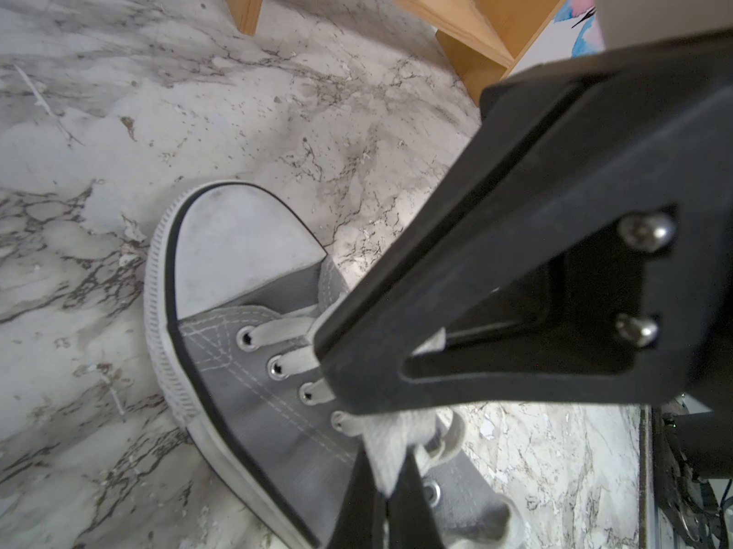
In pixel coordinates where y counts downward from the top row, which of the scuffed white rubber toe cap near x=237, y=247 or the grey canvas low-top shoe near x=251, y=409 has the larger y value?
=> The grey canvas low-top shoe
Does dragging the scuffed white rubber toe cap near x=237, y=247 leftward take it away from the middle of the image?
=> Yes
